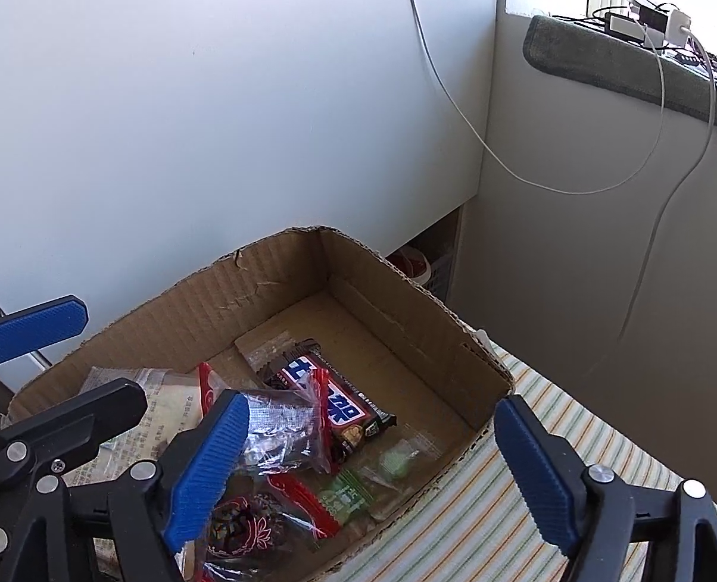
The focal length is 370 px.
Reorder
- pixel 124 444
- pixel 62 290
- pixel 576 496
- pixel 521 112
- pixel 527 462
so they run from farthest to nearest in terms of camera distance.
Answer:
pixel 521 112 → pixel 62 290 → pixel 124 444 → pixel 527 462 → pixel 576 496

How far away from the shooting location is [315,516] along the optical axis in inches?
5.65

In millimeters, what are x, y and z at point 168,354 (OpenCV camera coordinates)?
(-125, 41, 215)

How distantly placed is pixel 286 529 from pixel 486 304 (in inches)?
25.07

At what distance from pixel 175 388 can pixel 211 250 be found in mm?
158

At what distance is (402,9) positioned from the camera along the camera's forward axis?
0.932 ft

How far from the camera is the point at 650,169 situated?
0.330m

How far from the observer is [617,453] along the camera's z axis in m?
0.169

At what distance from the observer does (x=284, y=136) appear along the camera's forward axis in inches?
11.40

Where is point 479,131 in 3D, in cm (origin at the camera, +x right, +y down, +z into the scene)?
(18.0, -24.0, 49.2)

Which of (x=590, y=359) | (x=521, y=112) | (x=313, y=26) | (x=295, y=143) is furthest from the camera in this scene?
(x=590, y=359)

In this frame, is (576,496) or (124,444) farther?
(124,444)

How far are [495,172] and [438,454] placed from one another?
0.481 meters

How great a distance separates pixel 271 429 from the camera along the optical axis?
0.147 meters

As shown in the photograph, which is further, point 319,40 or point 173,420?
point 319,40

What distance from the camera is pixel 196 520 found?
0.227ft

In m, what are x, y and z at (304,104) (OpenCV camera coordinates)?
(-0.047, -0.160, 0.284)

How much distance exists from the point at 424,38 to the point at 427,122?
10.8cm

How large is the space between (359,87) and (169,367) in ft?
0.954

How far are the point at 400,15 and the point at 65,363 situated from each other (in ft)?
1.323

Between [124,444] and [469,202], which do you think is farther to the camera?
[469,202]

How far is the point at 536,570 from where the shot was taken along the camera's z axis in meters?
0.132

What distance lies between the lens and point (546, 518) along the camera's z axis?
0.065 m
